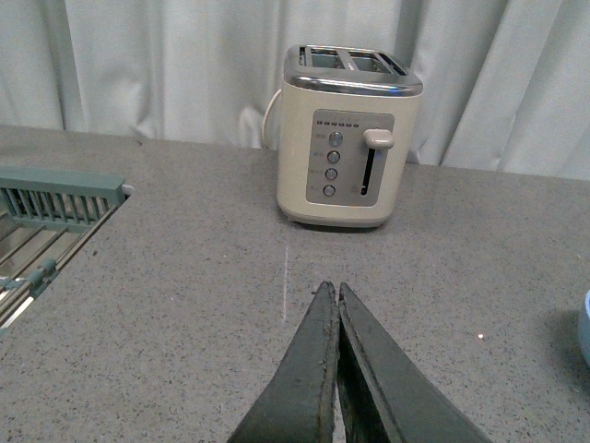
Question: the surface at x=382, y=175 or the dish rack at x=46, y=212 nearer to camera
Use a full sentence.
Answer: Of the surface at x=382, y=175 and the dish rack at x=46, y=212, nearest the camera position is the surface at x=382, y=175.

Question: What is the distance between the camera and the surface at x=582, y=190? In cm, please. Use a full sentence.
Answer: In this image, the depth of the surface at x=582, y=190 is roughly 64.1 centimetres.

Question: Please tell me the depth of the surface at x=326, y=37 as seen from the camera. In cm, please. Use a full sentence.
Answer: The camera sees the surface at x=326, y=37 at a depth of 58.0 centimetres.

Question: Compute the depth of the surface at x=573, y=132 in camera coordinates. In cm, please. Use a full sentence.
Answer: By my estimate, the surface at x=573, y=132 is 62.4 centimetres from the camera.

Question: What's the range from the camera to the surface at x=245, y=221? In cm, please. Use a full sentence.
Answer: The surface at x=245, y=221 appears at a camera distance of 48.4 centimetres.

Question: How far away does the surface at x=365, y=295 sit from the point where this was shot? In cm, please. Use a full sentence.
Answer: Measured from the camera, the surface at x=365, y=295 is 38.2 centimetres away.

